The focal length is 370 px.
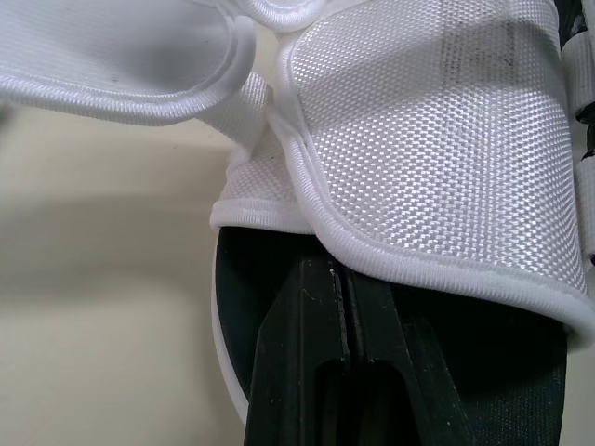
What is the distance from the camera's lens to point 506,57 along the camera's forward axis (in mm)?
84

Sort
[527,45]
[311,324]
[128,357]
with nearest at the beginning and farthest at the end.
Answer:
[311,324], [527,45], [128,357]

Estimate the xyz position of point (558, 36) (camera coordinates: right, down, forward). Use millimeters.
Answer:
(66, -48, 92)

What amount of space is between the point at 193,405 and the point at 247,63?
3.86 inches

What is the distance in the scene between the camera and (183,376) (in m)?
0.12

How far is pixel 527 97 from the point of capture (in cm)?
8.2

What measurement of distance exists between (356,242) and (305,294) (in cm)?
1.4

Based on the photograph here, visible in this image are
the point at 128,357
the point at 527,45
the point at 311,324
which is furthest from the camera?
the point at 128,357

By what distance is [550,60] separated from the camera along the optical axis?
0.09m

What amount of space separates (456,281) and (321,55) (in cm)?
6.8

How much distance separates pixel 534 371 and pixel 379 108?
7.0 cm

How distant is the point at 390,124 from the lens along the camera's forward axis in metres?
0.08

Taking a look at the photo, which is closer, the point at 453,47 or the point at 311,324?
the point at 311,324

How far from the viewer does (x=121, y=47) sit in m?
0.07

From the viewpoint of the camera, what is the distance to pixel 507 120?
0.261ft

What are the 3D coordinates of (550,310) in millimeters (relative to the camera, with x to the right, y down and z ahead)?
(48, 16, 68)

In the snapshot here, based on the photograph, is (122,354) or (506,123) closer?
(506,123)

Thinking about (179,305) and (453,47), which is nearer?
(453,47)

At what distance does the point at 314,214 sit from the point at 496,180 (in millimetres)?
38

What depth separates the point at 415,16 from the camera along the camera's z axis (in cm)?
9.1

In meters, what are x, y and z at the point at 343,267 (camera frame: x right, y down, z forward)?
(0.009, 0.009, 0.072)

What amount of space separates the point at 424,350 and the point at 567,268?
3.6 centimetres

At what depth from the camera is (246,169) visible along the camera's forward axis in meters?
0.10
